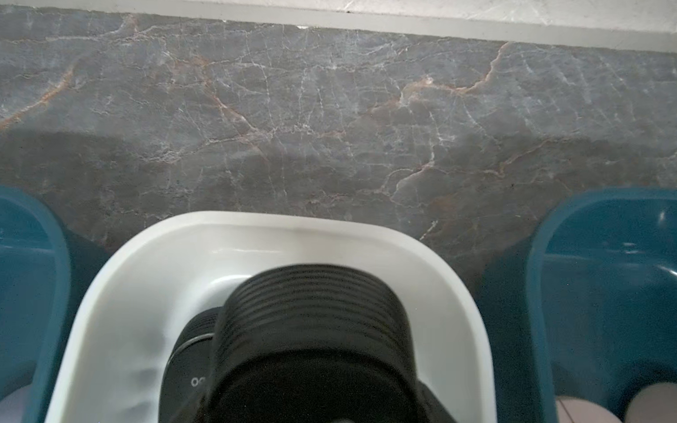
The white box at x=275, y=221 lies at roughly 13 cm from the camera.
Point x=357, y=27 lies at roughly 26 cm from the camera.
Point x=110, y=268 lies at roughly 11 cm from the camera.
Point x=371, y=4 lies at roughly 27 cm from the camera.
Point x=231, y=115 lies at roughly 22 cm from the camera.
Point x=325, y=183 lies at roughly 21 cm from the camera.
